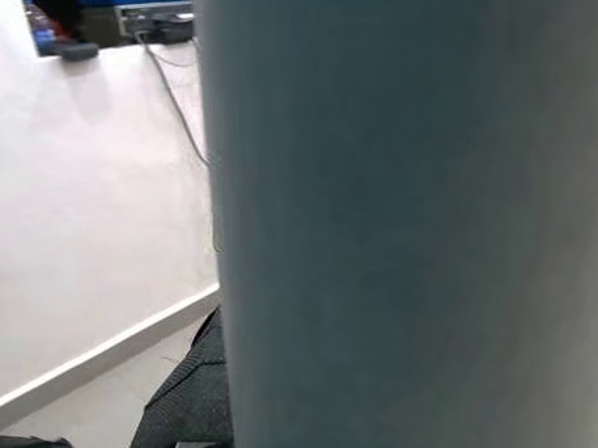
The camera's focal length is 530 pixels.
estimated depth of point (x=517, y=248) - 4.4 cm
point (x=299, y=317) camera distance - 5.0 cm
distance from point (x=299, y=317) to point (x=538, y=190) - 2.4 cm
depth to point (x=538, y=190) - 4.2 cm
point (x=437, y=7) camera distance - 3.9 cm
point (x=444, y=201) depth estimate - 4.3 cm
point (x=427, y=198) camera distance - 4.3 cm
